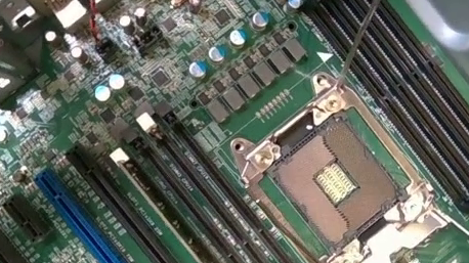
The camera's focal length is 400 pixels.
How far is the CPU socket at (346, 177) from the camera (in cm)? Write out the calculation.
Actual size ≈ 8.0 cm
Endpoints: (278, 231), (394, 140)
Size in pixels = √((394 - 278)² + (231 - 140)²) = 147 px
Depth = focal length × actual size / size in pixels = 400 × 8.0 / 147 = 21.8 cm
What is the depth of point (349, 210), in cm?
21.4
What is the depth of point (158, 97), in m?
0.213
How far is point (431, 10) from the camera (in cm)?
21.1
